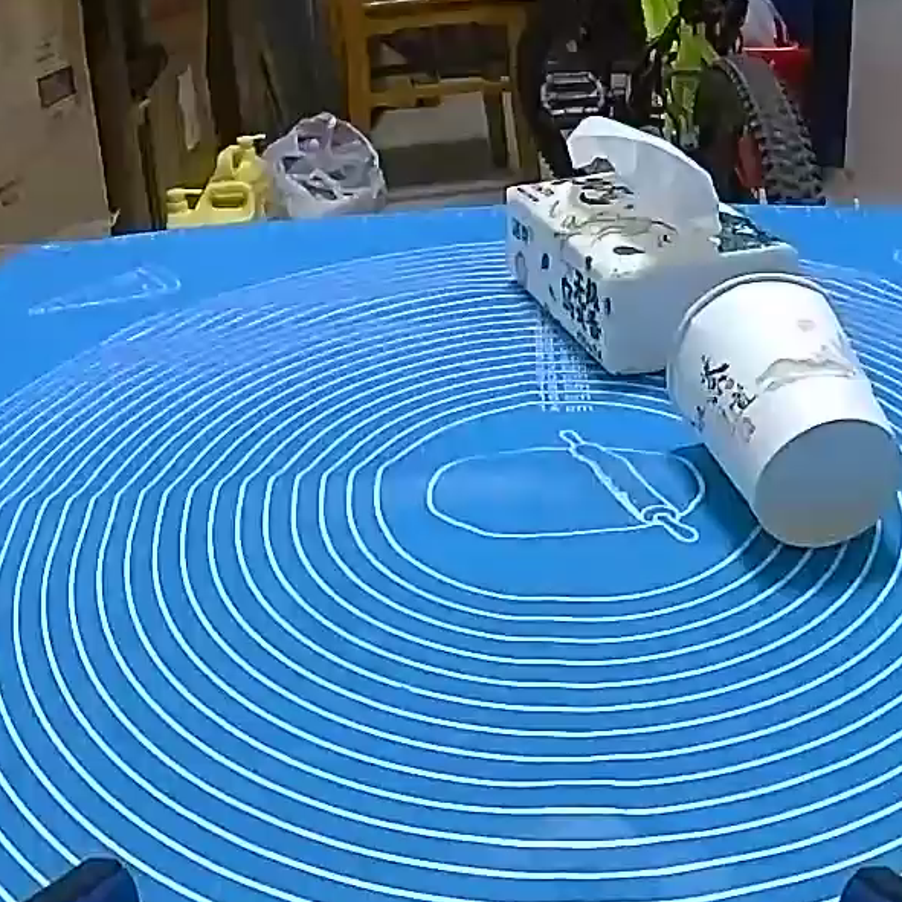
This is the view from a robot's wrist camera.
### How should the white paper cup at (782,414) be displaced, using the camera's left/right, up/down and forward/back directions, so that it sits where the tissue pack at (629,261) is?
3.4 centimetres left, 8.1 centimetres up and 10.8 centimetres forward

### Compared with 3 centimetres, is the white paper cup wider?
yes

